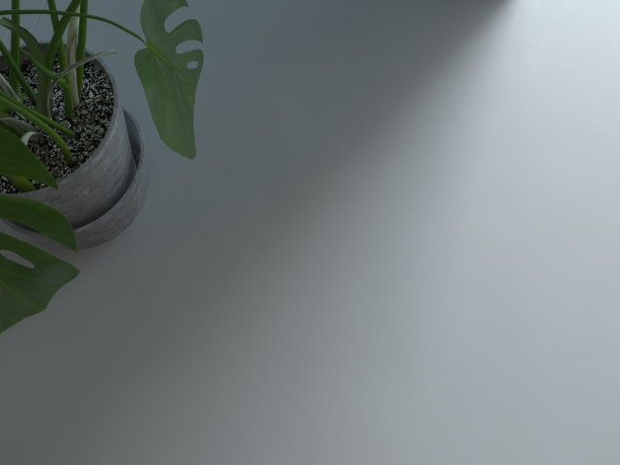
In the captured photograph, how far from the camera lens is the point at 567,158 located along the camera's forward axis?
5.33 feet

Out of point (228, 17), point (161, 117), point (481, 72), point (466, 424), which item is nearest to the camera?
point (161, 117)

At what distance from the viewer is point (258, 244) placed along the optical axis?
1630 mm

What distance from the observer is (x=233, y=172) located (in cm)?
169

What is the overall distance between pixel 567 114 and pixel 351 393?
65cm

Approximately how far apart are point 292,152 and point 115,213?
0.35 meters

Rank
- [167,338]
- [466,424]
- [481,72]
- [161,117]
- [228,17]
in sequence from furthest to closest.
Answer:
[228,17]
[481,72]
[167,338]
[466,424]
[161,117]

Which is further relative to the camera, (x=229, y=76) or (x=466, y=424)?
(x=229, y=76)

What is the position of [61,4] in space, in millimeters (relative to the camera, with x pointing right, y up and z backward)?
(-550, 501, -1914)

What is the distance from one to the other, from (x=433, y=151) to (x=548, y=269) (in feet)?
0.97

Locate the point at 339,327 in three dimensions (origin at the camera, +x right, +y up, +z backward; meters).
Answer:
(0.05, -0.16, -1.55)

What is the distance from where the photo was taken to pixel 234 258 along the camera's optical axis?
162 centimetres

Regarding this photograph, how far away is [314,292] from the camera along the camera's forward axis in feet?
5.19

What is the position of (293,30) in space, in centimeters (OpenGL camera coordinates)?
(-3, 41, -181)

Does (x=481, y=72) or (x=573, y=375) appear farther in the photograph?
(x=481, y=72)

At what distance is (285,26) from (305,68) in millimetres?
115

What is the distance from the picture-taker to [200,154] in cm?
172

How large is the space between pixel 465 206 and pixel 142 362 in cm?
63

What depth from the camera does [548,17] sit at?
1.75m

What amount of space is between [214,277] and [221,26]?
55cm

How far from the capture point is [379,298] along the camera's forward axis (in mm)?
1564

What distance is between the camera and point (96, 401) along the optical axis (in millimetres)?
1551

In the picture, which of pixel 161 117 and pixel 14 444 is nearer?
pixel 161 117
